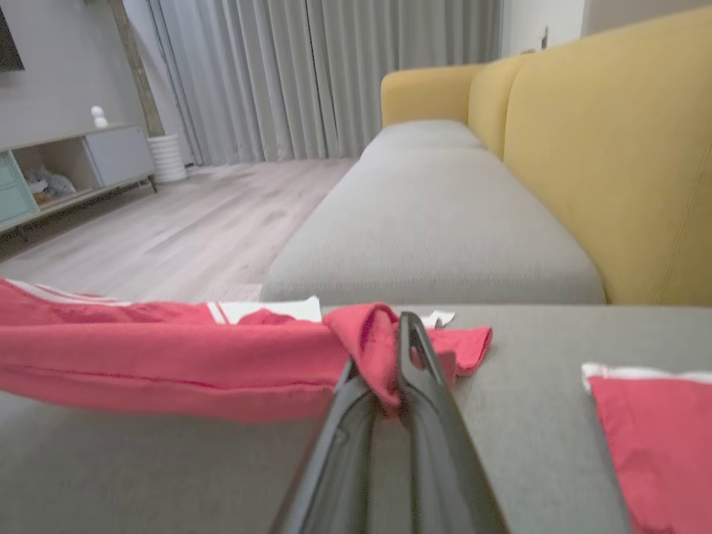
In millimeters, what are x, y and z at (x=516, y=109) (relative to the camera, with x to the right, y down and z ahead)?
(544, -534, 1235)

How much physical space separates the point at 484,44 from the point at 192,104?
266.8 cm

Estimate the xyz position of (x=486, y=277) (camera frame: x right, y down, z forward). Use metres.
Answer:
(0.193, 0.015, 0.530)

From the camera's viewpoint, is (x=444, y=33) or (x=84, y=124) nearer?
(x=84, y=124)

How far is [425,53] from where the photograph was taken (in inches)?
124.81

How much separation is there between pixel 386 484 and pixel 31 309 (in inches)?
11.19

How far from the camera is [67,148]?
2.350m

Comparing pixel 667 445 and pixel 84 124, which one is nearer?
pixel 667 445

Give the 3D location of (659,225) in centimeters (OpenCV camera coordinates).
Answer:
(39.7, -5.6, 44.5)

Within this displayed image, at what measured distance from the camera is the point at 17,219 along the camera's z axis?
191.6 cm

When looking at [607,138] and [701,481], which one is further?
[607,138]

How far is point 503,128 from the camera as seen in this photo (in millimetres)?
1438

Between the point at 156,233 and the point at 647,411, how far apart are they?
2.216 m

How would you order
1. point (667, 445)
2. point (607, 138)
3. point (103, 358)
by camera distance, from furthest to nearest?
1. point (607, 138)
2. point (103, 358)
3. point (667, 445)

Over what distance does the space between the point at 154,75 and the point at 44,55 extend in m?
1.004

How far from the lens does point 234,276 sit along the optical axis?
4.701ft

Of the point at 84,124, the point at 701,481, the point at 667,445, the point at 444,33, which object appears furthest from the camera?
the point at 444,33

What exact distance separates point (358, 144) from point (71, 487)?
3588mm

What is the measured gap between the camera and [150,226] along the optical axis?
2.141m

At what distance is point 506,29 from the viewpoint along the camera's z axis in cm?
277.7

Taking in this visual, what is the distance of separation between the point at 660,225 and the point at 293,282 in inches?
20.56

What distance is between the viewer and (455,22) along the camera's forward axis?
10.000ft

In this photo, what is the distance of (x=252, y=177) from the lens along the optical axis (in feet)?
10.177
